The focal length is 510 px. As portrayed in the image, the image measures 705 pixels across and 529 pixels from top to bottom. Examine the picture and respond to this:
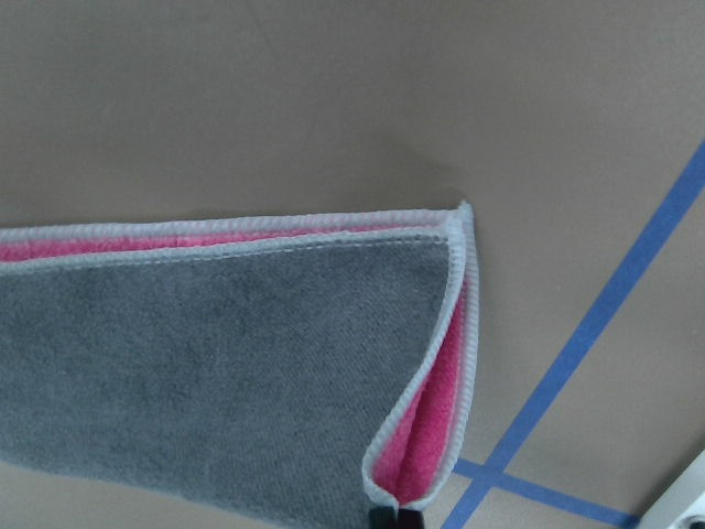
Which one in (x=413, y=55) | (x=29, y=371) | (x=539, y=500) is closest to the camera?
(x=413, y=55)

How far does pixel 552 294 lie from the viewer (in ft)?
0.674

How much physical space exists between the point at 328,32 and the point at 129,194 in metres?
0.100

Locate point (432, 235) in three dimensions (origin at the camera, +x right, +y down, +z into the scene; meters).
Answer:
(0.030, -0.010, 0.191)

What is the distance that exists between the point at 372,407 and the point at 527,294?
0.078 meters

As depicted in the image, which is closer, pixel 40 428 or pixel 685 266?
pixel 685 266

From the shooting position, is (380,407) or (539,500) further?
(539,500)

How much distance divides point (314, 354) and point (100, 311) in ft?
0.303

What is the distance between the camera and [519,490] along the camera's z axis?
250 mm

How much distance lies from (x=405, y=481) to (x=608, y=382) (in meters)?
0.105

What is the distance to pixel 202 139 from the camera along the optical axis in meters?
0.192

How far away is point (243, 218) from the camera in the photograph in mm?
201

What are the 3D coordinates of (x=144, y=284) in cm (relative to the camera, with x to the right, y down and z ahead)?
(-8.5, 0.9, 20.8)

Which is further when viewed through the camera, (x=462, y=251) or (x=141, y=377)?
(x=141, y=377)

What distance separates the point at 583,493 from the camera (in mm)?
248

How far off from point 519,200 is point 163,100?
0.137 meters

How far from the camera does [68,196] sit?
204 millimetres

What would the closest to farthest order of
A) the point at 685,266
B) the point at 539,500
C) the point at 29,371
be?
the point at 685,266 < the point at 29,371 < the point at 539,500

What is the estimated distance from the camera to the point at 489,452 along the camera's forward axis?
0.794 ft

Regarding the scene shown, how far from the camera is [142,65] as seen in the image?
18.3 cm

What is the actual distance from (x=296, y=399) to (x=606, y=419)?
14.0 cm

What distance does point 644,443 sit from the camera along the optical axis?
0.232 metres

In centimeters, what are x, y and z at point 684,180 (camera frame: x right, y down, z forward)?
(11.9, -3.0, 18.1)
